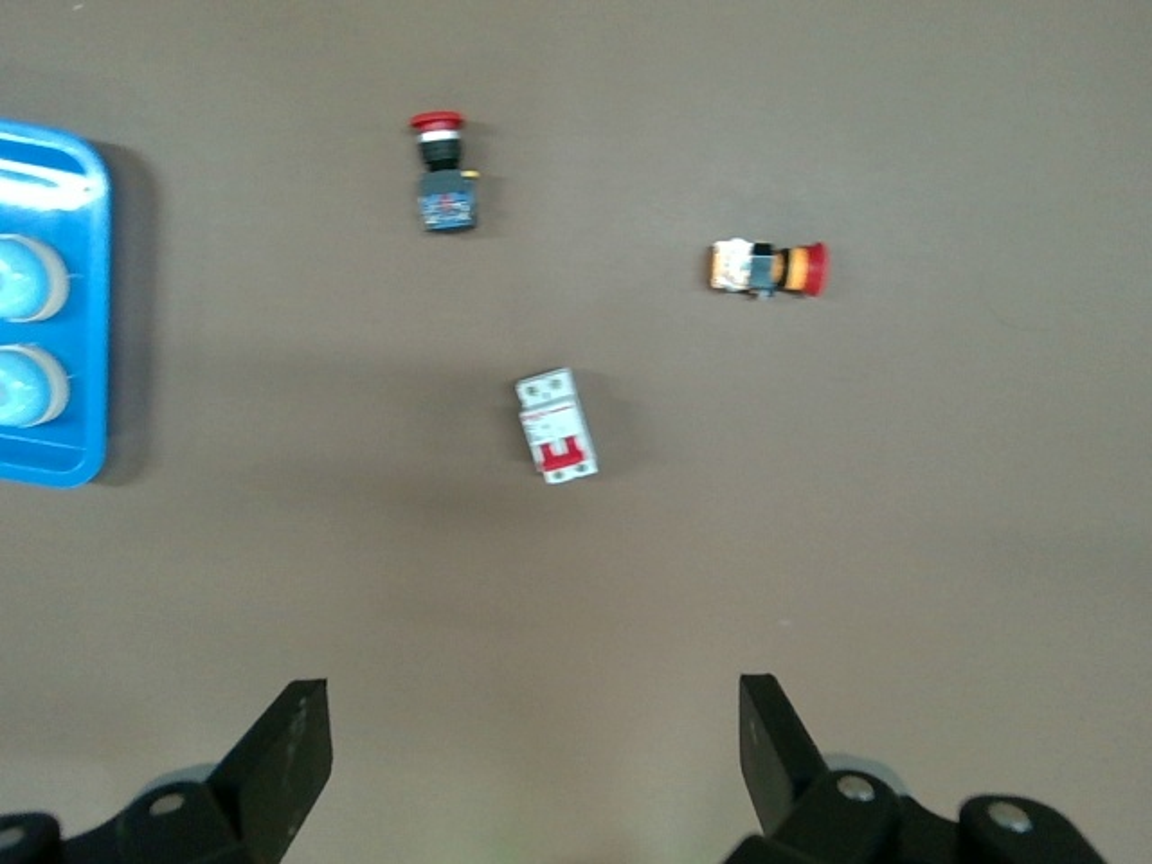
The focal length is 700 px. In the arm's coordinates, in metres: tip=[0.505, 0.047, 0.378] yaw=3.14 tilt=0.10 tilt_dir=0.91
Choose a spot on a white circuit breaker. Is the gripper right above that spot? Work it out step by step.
White circuit breaker: at (553, 423)
Spot straight below the gripper: (591, 416)
Gap right in the picture ≈ -0.023 m
Gap up in the picture ≈ 0.006 m
Picture right, in the arm's axes = (cos(yaw), sin(yaw)) = (cos(3.14), sin(3.14)) = (-1.000, 0.002)
Picture up, in the arm's axes = (-sin(yaw), cos(yaw)) = (-0.002, -1.000)
Move = gap right × picture right + gap up × picture up = -0.023 × (-1.000, 0.002) + 0.006 × (-0.002, -1.000) = (0.023, -0.006) m
Goal = tip + move = (0.505, 0.047) + (0.023, -0.006) = (0.528, 0.041) m
Distance to move = √(0.023² + (-0.006)²) = 0.024 m
Lined up (within 0.02 m)? 0.024 ≥ 0.02, so no
